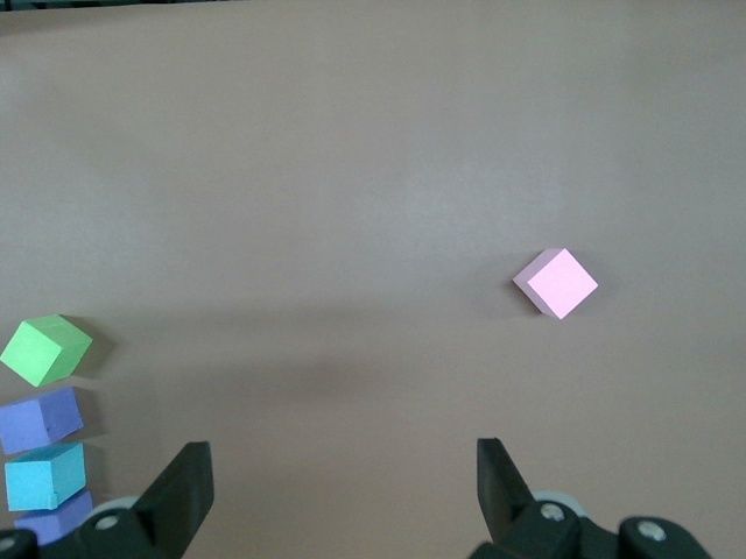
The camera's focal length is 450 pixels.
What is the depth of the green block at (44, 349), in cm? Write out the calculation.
Physical size ≈ 9.0 cm
Edge pixels: (16, 330), (76, 370)
Size in pixels = √((76 − 16)² + (370 − 330)²) = 72 px
Depth = focal length × physical size / size in pixels = 450 × 9.0 / 72 = 56.2 cm
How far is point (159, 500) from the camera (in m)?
0.11
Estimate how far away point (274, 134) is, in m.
0.58
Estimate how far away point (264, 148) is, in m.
0.59
